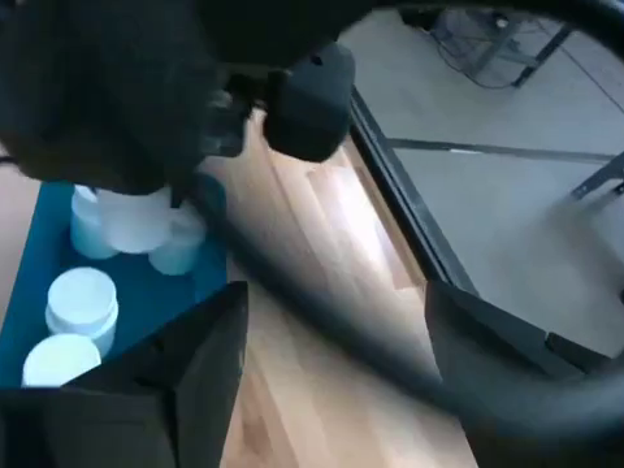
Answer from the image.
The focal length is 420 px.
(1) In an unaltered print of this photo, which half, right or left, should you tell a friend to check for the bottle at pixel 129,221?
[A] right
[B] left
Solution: [B] left
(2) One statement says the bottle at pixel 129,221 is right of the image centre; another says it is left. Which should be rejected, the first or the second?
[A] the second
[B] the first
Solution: [B] the first
